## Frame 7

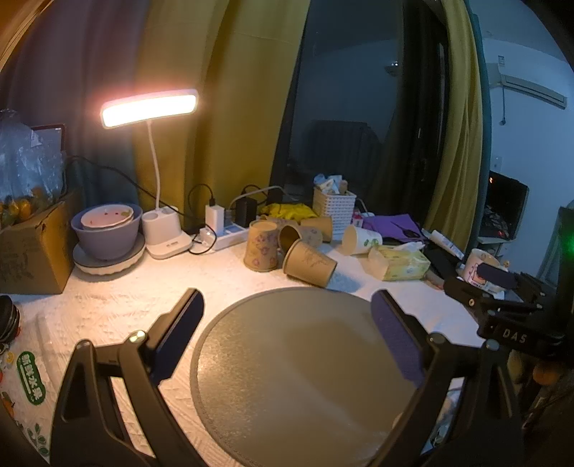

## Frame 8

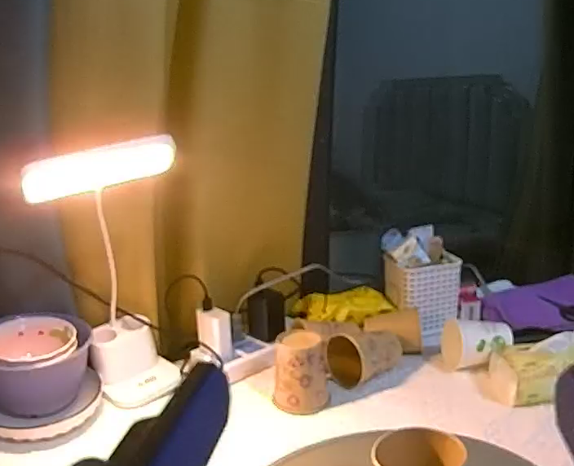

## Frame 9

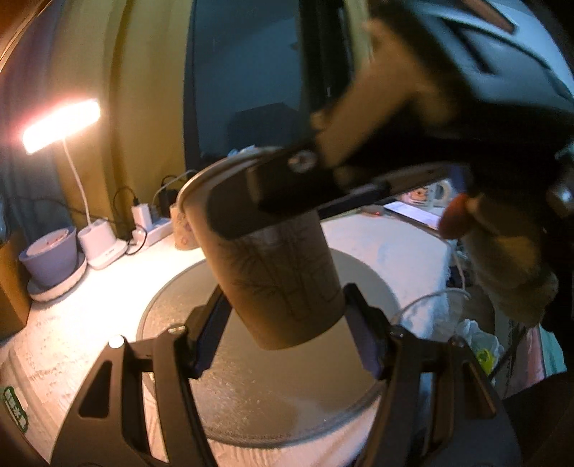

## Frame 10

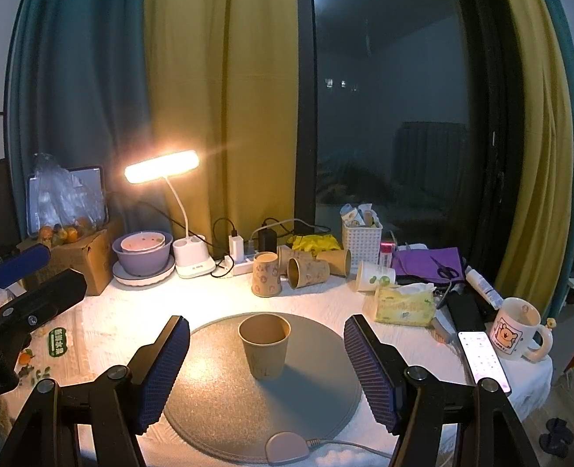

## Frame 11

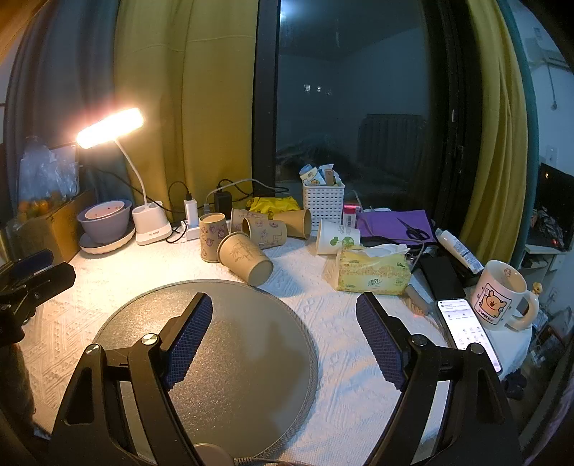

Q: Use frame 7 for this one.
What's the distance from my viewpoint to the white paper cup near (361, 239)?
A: Looking through the camera, the white paper cup near (361, 239) is about 49.0 centimetres away.
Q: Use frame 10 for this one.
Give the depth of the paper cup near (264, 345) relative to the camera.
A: The photo places the paper cup near (264, 345) at a depth of 32.8 centimetres.
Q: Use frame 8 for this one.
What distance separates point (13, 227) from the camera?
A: The distance between the lens and point (13, 227) is 56.7 centimetres.
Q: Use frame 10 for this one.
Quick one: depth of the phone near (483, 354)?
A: In camera coordinates, the phone near (483, 354) has a depth of 35.0 centimetres.
